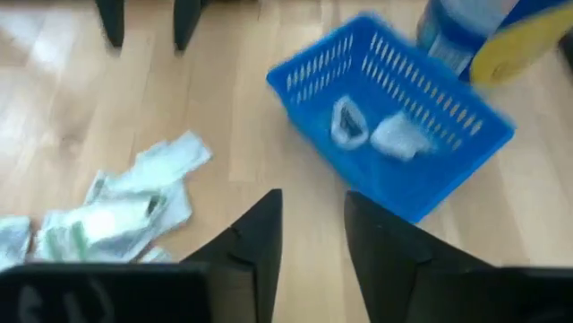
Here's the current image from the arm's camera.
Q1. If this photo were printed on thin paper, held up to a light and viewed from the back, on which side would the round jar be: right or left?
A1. left

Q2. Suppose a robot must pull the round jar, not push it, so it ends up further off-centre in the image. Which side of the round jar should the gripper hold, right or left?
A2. right

